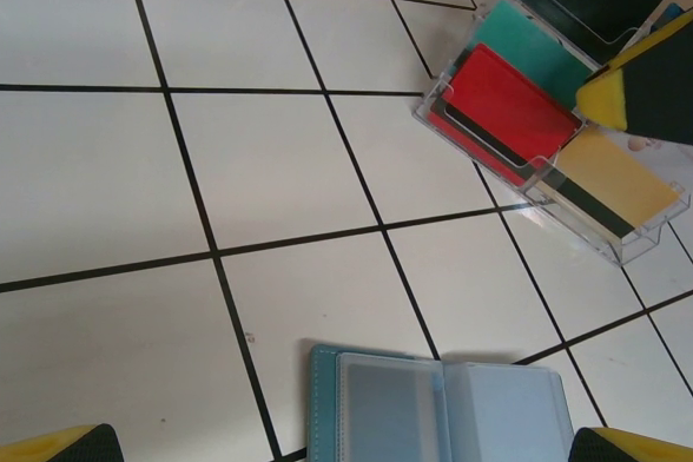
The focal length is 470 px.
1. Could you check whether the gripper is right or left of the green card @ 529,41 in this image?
left
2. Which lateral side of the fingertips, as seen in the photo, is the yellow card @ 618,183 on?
right
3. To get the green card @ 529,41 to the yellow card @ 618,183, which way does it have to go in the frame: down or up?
down
